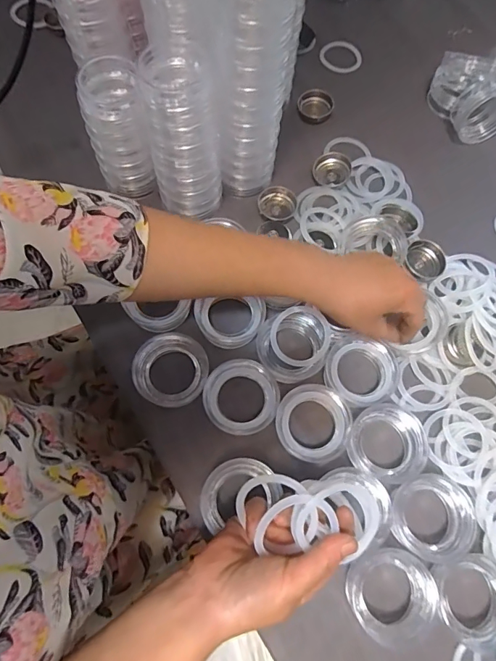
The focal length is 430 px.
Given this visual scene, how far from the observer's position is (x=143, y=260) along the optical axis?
296mm

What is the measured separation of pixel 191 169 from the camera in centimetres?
40.9

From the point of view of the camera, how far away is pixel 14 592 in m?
0.230

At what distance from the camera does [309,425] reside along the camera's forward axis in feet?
1.381

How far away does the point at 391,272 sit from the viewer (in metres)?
0.346

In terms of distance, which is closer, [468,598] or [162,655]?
[162,655]

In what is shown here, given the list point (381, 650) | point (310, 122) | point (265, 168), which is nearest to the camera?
point (381, 650)

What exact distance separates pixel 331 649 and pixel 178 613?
164mm

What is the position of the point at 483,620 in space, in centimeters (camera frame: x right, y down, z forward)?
(19.7, 24.2, 36.0)

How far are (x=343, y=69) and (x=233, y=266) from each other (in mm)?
449

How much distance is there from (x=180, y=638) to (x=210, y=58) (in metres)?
0.425

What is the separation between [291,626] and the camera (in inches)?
14.10

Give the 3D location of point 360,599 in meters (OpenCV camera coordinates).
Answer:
(0.095, 0.227, 0.363)

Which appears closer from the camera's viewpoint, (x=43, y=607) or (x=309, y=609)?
(x=43, y=607)

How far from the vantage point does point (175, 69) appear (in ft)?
1.221

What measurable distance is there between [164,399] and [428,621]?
0.288 m

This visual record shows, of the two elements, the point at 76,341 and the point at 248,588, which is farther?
the point at 76,341

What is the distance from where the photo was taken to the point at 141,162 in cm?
45.8

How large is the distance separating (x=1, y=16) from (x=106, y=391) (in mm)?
556

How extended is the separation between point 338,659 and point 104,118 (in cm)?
51.2

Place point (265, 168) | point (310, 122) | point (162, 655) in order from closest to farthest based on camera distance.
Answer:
point (162, 655) < point (265, 168) < point (310, 122)

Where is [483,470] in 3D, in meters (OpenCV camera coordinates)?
(0.216, 0.128, 0.395)

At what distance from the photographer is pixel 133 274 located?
29.9 centimetres
